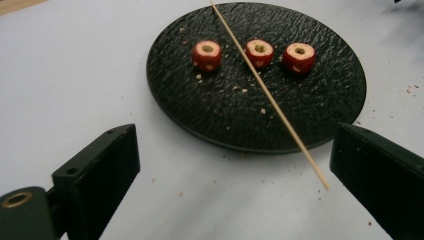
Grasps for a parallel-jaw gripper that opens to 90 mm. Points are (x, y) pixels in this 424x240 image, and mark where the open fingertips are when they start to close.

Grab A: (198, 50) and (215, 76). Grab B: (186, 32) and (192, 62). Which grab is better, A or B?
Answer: A

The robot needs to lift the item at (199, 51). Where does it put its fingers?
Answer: [[186, 55], [229, 66]]

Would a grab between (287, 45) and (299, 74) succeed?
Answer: Yes

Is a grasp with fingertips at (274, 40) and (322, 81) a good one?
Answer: Yes

